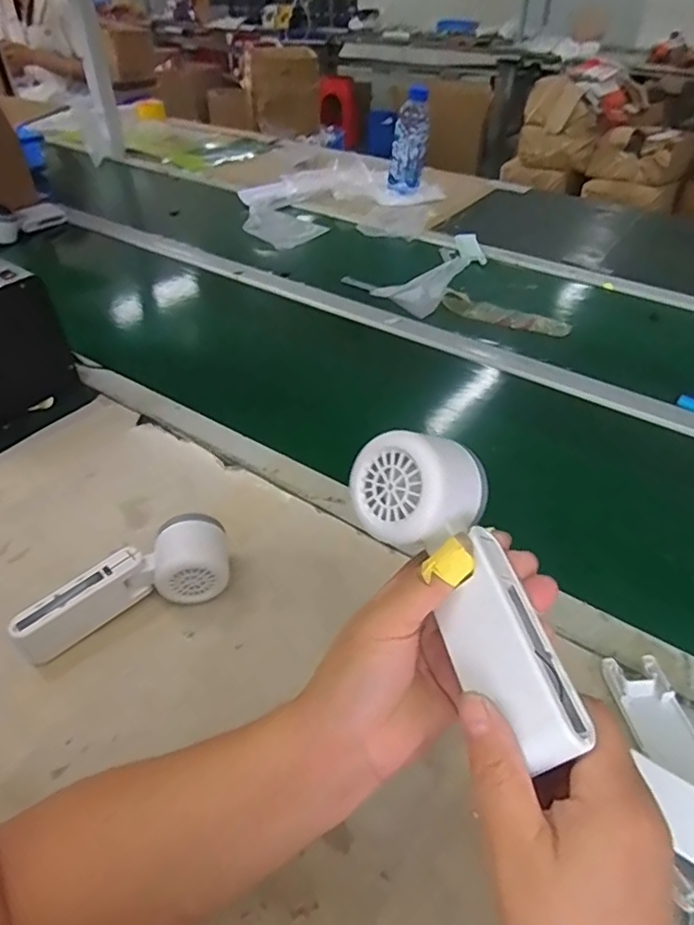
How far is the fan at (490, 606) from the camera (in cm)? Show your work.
Endpoints: (380, 433), (580, 758)
Physical span ~ 18.8 cm
Span in pixels = sqrt((580 - 380)**2 + (758 - 433)**2) = 382 px
Focal length ~ 560 px
Distance = focal length * physical span / span in pixels = 560 * 18.8 / 382 = 27.6 cm
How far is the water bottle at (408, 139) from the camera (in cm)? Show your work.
Endpoints: (419, 84), (401, 194)
Physical span ~ 23.8 cm
Span in pixels = sqrt((419 - 401)**2 + (194 - 84)**2) = 111 px
Distance = focal length * physical span / span in pixels = 560 * 23.8 / 111 = 120.1 cm
